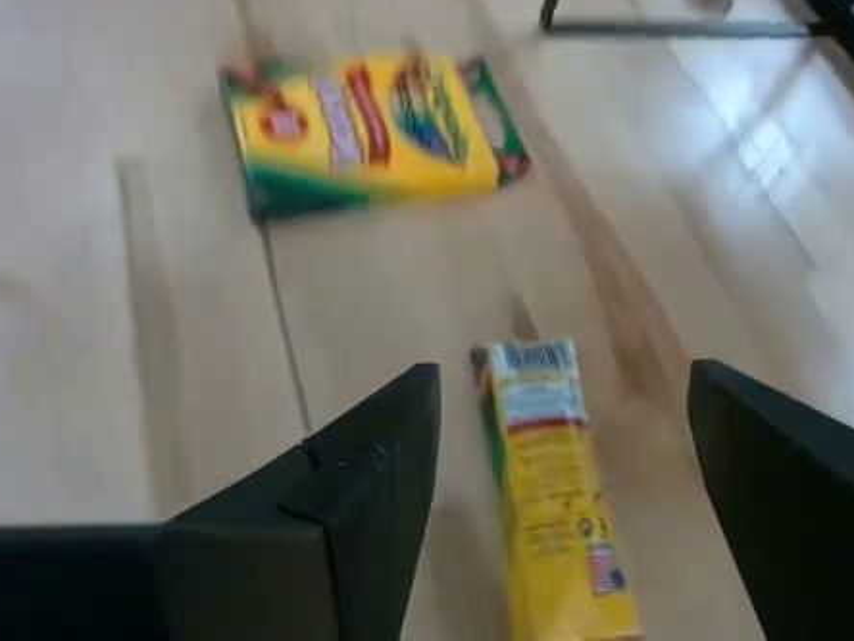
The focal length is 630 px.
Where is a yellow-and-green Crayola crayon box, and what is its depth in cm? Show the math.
Pixel: (362, 133)
Opposite edges: (238, 143), (505, 109)
Span in pixels = √((505 − 238)² + (143 − 109)²) = 269 px
Actual span ≈ 11.3 cm
Depth = focal length × actual span / span in pixels = 630 × 11.3 / 269 = 26.5 cm
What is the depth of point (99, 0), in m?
0.262
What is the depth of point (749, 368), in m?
0.254
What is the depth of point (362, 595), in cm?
6.6
